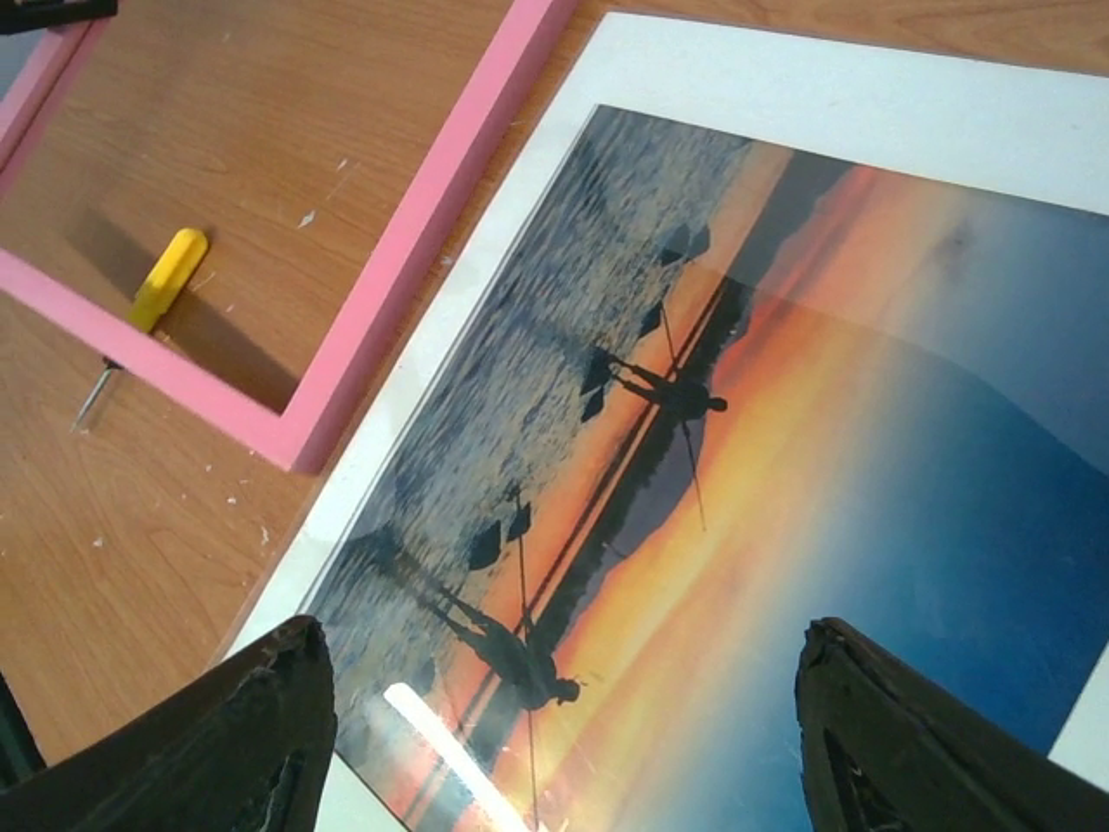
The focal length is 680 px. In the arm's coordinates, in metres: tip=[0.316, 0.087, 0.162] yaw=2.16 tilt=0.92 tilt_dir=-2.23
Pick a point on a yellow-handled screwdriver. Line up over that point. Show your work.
Yellow-handled screwdriver: at (179, 260)
Where the gripper would land: (742, 659)
Offset right in the image ≈ -0.316 m
Offset up in the image ≈ 0.236 m
Image right, in the arm's axes = (cos(yaw), sin(yaw)) = (cos(2.16), sin(2.16)) = (-0.556, 0.831)
Image up, in the arm's axes = (-sin(yaw), cos(yaw)) = (-0.831, -0.556)
Move = offset right * image right + offset up * image up = -0.316 * (-0.556, 0.831) + 0.236 * (-0.831, -0.556) = (-0.020, -0.394) m
Target = tip + move = (0.316, 0.087) + (-0.020, -0.394) = (0.296, -0.307) m
Length of the move = sqrt((-0.020)^2 + (-0.394)^2) = 0.395 m
Already lined up (within 0.02 m)? 0.395 >= 0.02, so no
